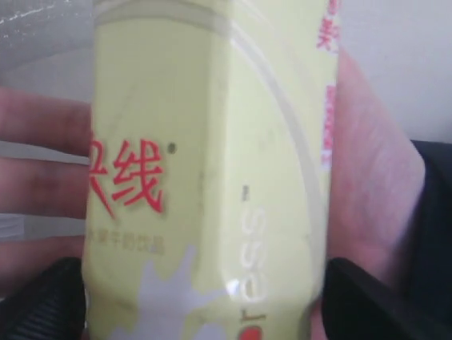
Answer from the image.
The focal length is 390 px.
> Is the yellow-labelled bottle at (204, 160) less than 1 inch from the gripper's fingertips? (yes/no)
no
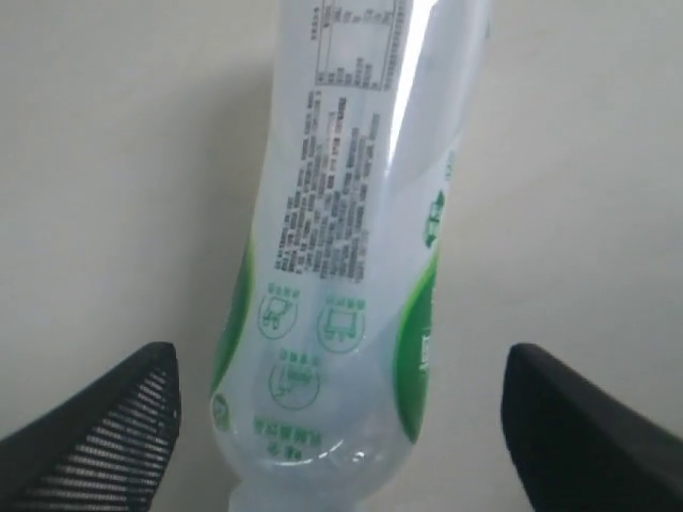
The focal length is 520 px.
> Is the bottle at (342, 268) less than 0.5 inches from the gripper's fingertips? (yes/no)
no
